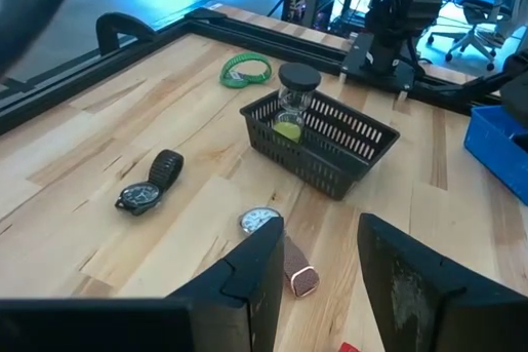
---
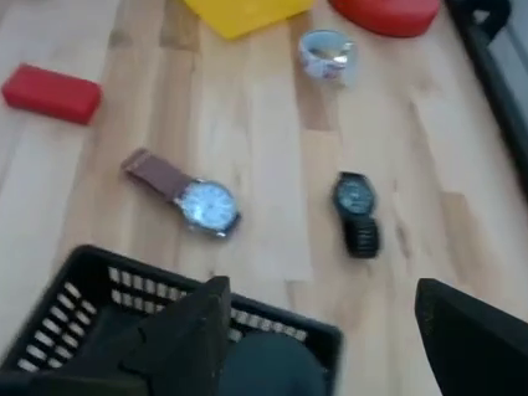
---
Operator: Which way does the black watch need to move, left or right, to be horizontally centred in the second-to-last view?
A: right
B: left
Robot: A
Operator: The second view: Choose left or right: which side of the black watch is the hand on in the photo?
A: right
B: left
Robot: B
